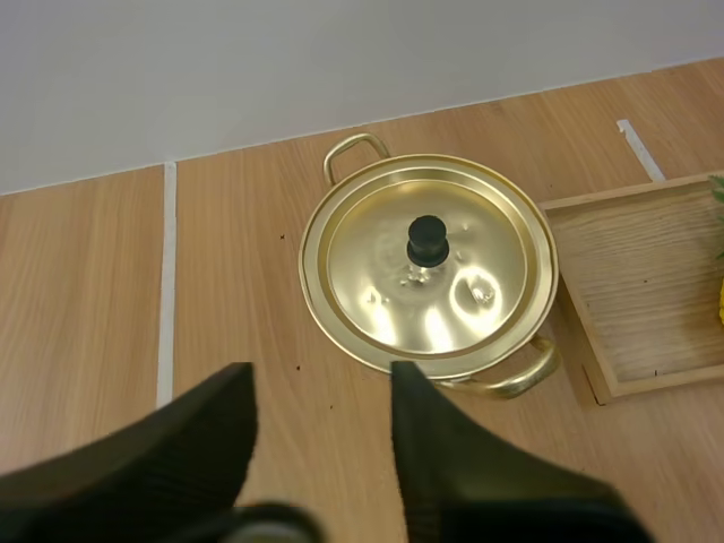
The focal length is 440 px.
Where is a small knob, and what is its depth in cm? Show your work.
Location: (427, 240)
Edges: (427, 215), (427, 267)
Span in pixels = 267 - 215 = 52 px
Real span ≈ 3.4 cm
Distance = focal length * real span / span in pixels = 440 * 3.4 / 52 = 28.8 cm
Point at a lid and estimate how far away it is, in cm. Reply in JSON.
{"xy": [453, 299], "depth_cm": 27.6}
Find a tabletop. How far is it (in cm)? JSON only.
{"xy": [92, 284], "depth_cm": 38.7}
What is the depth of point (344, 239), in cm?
30.7
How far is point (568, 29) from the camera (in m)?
0.39
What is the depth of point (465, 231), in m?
0.30
